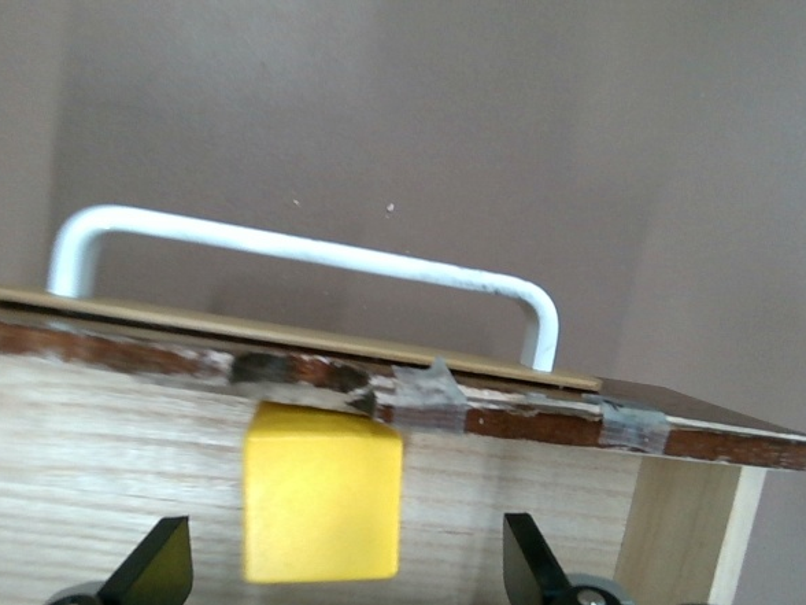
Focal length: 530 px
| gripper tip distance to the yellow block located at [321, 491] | 1.7 cm |
